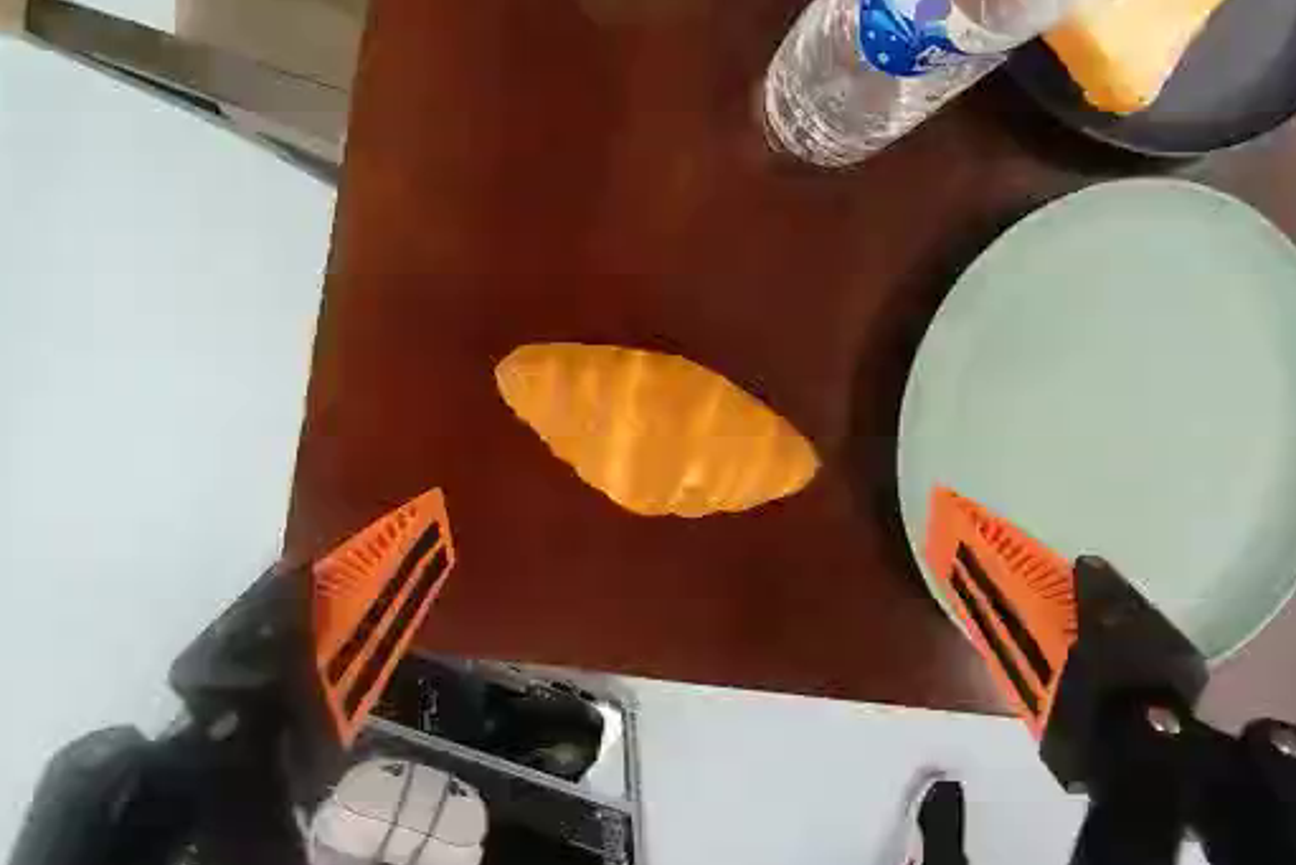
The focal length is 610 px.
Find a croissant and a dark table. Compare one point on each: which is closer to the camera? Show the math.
Croissant: pixel (655, 435), depth: about 23.8 cm
Dark table: pixel (688, 620), depth: about 29.3 cm
Compare the depths: 23.8 < 29.3
Closer to the camera: croissant
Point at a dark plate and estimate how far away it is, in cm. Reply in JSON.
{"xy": [1238, 110], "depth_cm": 30.0}
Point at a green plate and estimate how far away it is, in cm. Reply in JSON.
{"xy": [1127, 419], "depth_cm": 30.8}
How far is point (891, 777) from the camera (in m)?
1.172
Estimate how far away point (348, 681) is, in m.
0.127
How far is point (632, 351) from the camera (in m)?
0.254
